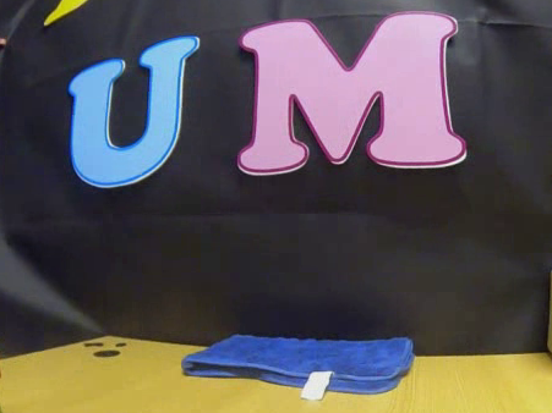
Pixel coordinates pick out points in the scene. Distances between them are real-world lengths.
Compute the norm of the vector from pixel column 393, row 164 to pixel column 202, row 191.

The straight-line distance between pixel column 393, row 164 and pixel column 202, row 191 is 34.4 cm.

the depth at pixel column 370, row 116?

Pixel column 370, row 116 sits 61.8 cm from the camera.

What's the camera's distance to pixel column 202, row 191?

The camera is separated from pixel column 202, row 191 by 72.1 cm.

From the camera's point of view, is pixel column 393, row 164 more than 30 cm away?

yep

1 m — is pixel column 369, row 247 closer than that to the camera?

yep

